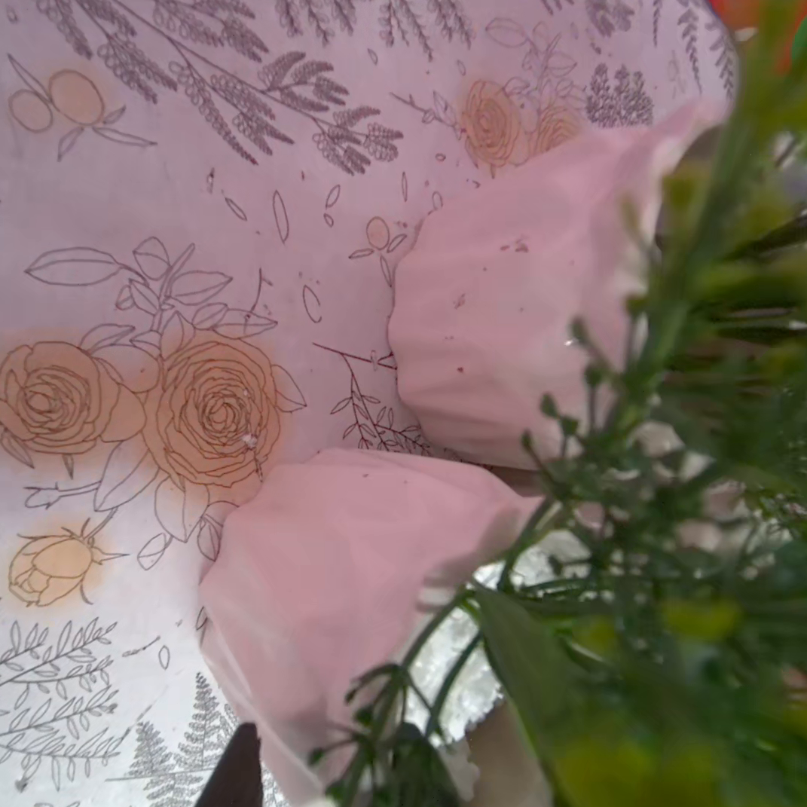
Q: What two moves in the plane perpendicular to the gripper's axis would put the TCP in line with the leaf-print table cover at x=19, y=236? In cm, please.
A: 7 cm left; 8 cm up
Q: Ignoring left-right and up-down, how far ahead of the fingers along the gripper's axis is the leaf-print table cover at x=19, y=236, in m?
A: roughly 0.06 m
